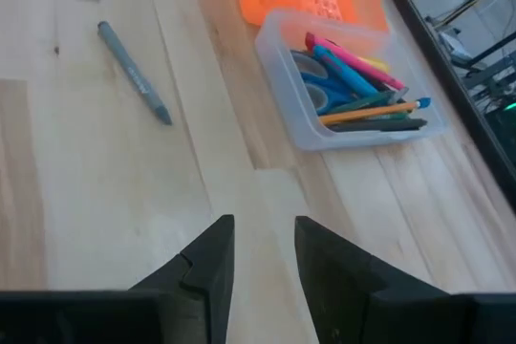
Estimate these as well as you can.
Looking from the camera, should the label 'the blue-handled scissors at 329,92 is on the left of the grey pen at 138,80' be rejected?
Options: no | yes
yes
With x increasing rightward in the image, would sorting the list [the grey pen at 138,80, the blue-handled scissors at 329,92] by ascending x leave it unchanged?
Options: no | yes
yes
